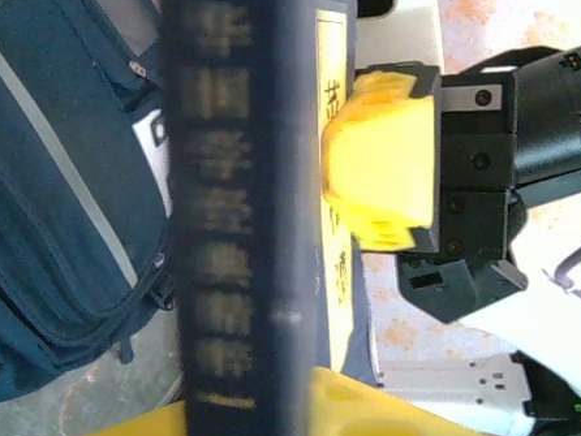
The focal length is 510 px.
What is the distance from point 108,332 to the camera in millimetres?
418

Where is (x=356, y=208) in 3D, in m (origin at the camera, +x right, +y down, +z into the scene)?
(0.016, -0.002, 0.125)

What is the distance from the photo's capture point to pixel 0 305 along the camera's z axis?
30.2 centimetres

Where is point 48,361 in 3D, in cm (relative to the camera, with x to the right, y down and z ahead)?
(-16.8, 9.9, 34.7)

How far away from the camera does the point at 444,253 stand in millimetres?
188

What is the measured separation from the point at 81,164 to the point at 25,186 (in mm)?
53

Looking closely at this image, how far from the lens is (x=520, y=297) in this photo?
0.32 m

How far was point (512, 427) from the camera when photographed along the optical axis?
1.436 ft

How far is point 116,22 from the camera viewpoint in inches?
18.81

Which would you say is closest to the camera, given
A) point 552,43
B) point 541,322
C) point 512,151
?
point 512,151

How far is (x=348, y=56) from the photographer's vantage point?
139 millimetres

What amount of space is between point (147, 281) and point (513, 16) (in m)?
0.53

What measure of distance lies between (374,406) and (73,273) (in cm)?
32.2

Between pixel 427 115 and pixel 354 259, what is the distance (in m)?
0.05

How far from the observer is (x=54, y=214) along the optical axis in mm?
338

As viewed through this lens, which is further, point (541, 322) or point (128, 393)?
point (128, 393)

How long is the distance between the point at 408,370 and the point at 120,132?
34.0 centimetres

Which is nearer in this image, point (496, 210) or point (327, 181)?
point (327, 181)

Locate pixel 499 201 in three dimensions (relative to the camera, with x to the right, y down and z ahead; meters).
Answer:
(0.071, -0.006, 0.179)

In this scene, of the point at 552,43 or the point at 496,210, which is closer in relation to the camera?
the point at 496,210

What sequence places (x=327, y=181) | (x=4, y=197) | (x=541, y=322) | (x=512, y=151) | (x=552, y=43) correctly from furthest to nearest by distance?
(x=552, y=43) > (x=541, y=322) > (x=4, y=197) > (x=512, y=151) > (x=327, y=181)

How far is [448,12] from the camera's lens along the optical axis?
0.65 meters

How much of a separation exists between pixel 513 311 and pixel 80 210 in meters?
0.30
